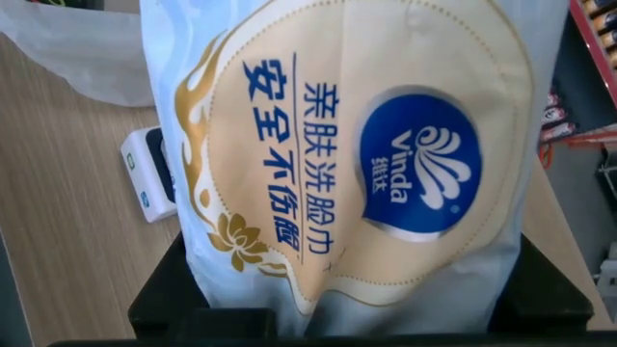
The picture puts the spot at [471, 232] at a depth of 6.2 centimetres.
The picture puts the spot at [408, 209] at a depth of 6.0 centimetres.
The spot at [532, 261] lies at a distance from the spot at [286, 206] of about 6.4 centimetres.
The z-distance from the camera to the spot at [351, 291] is 6.8 centimetres.
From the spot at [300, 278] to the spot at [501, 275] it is 4.4 centimetres.
